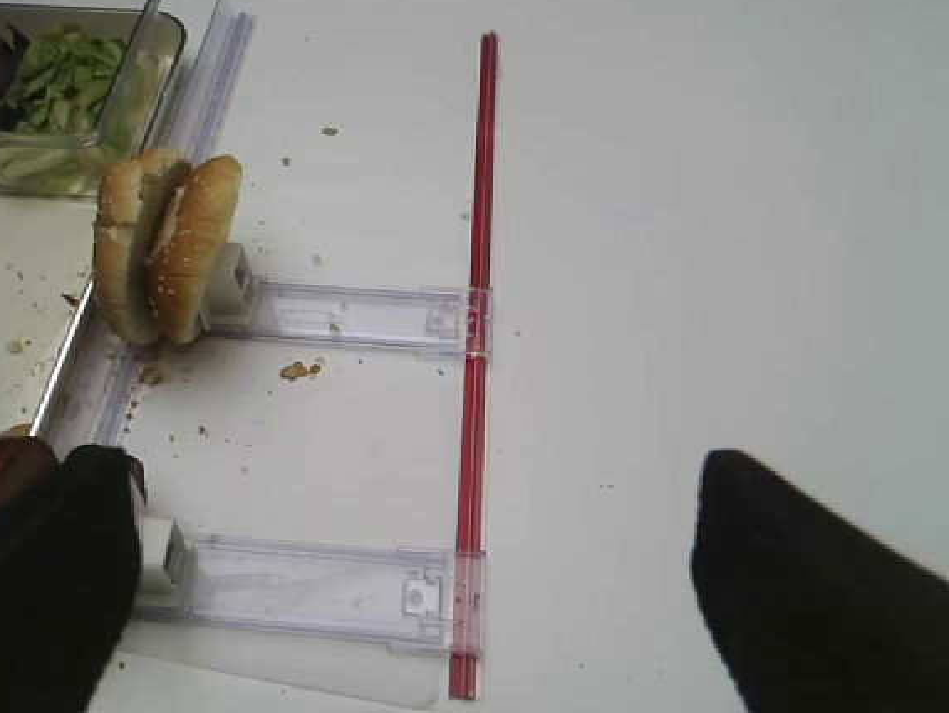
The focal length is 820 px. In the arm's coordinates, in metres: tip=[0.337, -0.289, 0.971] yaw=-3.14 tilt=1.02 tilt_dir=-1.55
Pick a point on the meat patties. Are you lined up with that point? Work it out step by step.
Meat patties: at (2, 470)
Where the gripper would land if it went straight down: below the picture
Offset right in the picture ≈ -0.151 m
Offset up in the picture ≈ 0.079 m
Picture right, in the arm's axes = (cos(yaw), sin(yaw)) = (cos(-3.14), sin(-3.14)) = (-1.000, -0.002)
Picture up, in the arm's axes = (-sin(yaw), cos(yaw)) = (0.002, -1.000)
Move = offset right × picture right + offset up × picture up = -0.151 × (-1.000, -0.002) + 0.079 × (0.002, -1.000) = (0.151, -0.079) m
New position = tip + move = (0.337, -0.289) + (0.151, -0.079) = (0.488, -0.368) m
Length of the move = √(0.151² + (-0.079)²) = 0.170 m
Lined up (within 0.02 m)? 0.170 ≥ 0.02, so no
